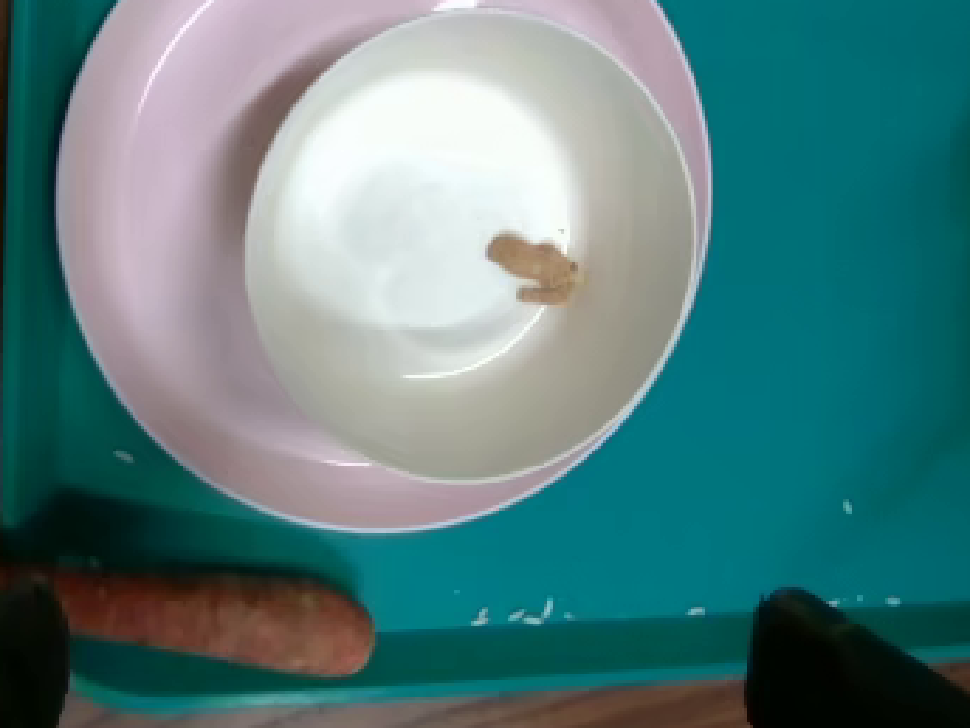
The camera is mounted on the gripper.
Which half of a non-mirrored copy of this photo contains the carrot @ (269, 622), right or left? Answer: left
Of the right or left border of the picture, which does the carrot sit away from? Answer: right
